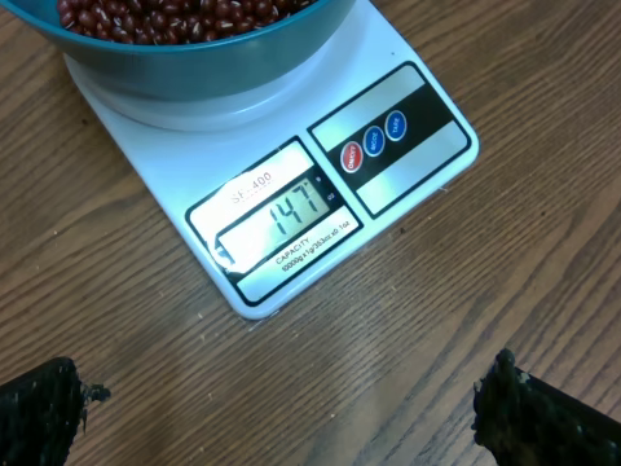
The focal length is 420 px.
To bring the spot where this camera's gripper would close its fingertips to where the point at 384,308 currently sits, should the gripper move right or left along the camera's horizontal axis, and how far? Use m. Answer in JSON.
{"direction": "right", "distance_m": 0.043}

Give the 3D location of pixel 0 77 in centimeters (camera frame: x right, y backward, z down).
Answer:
(-17.5, -22.6, -8.8)

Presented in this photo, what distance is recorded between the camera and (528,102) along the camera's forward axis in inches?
9.63

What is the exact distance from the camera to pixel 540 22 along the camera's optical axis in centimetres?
25.6

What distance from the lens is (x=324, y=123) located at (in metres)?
0.21

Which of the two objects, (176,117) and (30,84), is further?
(30,84)

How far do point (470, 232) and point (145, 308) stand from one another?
17.2 cm

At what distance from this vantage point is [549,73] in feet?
0.82

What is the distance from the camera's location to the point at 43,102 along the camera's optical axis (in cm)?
22.5

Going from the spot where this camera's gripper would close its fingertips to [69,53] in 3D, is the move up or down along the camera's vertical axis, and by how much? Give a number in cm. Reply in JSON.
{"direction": "up", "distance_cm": 9.6}

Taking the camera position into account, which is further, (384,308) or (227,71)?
(384,308)

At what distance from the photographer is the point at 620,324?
221mm

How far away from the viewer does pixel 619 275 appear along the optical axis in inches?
8.91

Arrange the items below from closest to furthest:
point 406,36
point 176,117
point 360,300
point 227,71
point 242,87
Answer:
point 227,71 < point 242,87 < point 176,117 < point 360,300 < point 406,36

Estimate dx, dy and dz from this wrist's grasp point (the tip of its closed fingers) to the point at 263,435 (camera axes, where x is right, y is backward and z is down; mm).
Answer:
(-17, -102, 62)

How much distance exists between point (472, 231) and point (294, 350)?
0.368 ft

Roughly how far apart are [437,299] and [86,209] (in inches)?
7.41

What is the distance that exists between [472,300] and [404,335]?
40 millimetres

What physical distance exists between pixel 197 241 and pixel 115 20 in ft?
0.34

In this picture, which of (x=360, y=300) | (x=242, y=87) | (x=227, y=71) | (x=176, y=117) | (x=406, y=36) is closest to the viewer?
(x=227, y=71)

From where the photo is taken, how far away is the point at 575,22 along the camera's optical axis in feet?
0.85

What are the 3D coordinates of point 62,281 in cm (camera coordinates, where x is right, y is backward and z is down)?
(-12.5, -20.5, 2.5)

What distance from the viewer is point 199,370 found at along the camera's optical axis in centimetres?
20.1

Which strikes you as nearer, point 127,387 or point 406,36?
point 127,387

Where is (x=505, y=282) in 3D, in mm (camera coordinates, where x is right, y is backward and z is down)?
(100, -221, 26)

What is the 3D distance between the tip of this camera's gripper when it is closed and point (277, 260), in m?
0.11

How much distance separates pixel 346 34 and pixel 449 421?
0.20 meters
